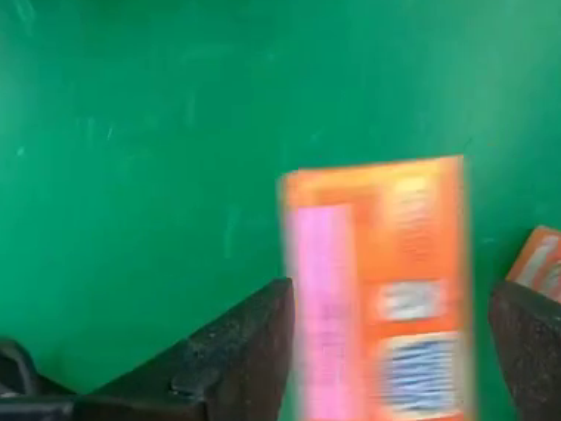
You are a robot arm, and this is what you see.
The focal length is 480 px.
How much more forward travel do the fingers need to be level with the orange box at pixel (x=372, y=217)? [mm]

13 mm.

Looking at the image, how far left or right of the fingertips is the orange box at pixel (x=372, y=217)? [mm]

Left: 5 mm.

